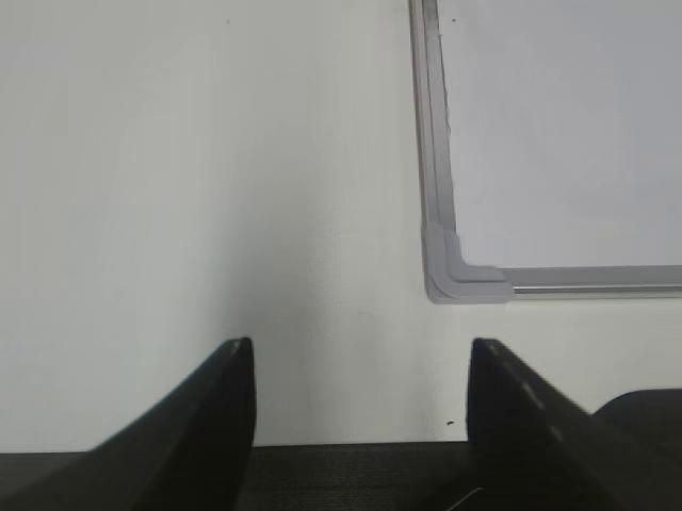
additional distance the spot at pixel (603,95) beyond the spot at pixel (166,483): 301 mm
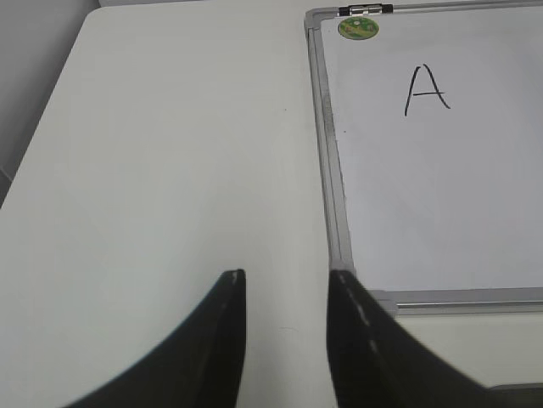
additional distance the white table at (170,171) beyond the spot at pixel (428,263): 82 mm
